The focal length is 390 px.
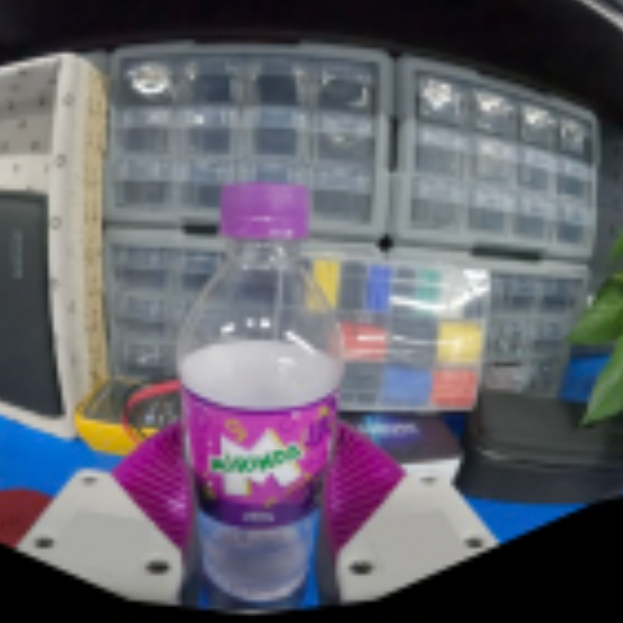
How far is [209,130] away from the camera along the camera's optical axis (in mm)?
318

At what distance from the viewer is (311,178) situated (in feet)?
1.105

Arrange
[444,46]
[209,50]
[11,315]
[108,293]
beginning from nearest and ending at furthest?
[11,315] → [209,50] → [108,293] → [444,46]

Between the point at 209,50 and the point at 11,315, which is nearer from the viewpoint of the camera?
the point at 11,315

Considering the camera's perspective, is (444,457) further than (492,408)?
No

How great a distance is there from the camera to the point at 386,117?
318 mm

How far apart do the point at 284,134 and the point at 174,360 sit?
0.251 m

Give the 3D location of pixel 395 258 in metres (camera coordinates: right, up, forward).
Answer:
(0.079, 0.048, 0.354)

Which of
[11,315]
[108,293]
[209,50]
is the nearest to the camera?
[11,315]

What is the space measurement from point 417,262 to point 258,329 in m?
0.255

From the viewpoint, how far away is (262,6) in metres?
0.317

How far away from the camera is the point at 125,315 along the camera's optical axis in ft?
1.193

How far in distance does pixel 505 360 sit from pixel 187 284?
35.3 centimetres

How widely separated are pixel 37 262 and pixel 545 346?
52.7 centimetres

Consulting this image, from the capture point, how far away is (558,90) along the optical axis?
415 millimetres

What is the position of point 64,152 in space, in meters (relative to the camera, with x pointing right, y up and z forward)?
(-0.186, 0.118, 0.231)

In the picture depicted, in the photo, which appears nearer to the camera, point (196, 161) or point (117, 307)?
point (196, 161)

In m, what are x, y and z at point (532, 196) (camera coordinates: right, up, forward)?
(0.240, 0.111, 0.348)

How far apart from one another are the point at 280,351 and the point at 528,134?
0.381 meters

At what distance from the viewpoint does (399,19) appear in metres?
0.322

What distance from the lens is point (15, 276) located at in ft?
0.839

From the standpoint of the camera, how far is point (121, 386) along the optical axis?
35.1 cm

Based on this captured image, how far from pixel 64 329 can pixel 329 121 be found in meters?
0.297
